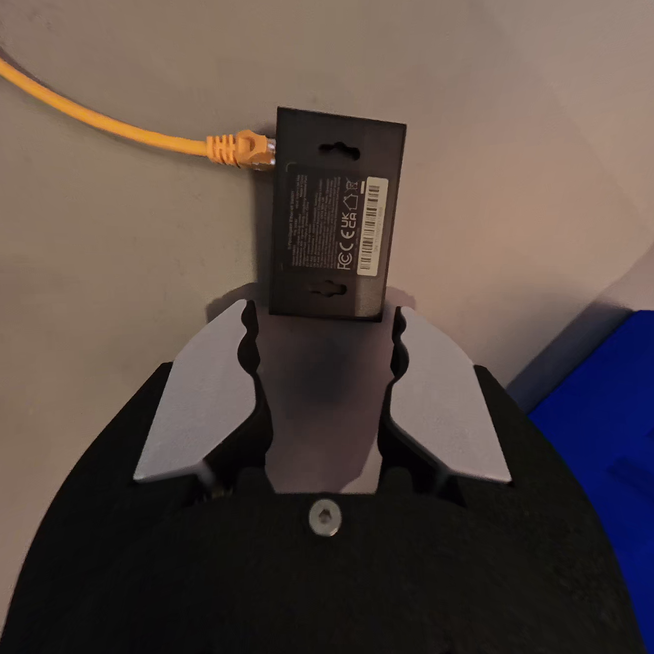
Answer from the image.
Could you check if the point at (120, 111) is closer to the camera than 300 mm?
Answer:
Yep.
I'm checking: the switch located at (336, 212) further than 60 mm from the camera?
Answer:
Yep.
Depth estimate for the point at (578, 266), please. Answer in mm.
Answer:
156 mm.
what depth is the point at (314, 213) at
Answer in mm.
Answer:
116 mm.
